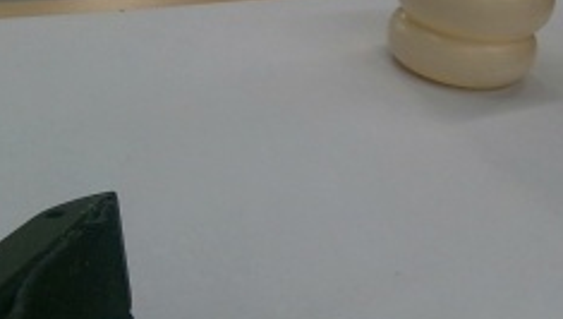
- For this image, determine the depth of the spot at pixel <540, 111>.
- It's about 32.2 centimetres away.
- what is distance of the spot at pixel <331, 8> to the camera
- Close to 45.7 centimetres.
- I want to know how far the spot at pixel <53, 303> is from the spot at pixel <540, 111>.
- Close to 32.2 centimetres.
